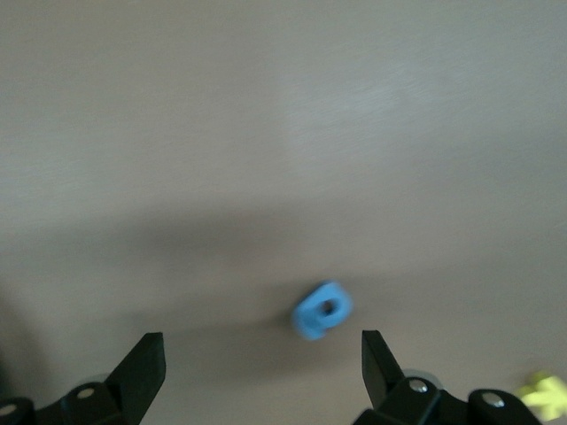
Query: distance from camera to the yellow letter seen at <545, 390> in meters?
Result: 0.211
Query: How much does the loose blue letter seen at <322, 310> measure along its longest side in meters?
Result: 0.038
Query: What's the distance to the loose blue letter seen at <322, 310> from the camera position in meters?
Result: 0.205
Query: What's the minimum gripper opening that fits around the loose blue letter seen at <322, 310> in meters?
Result: 0.025
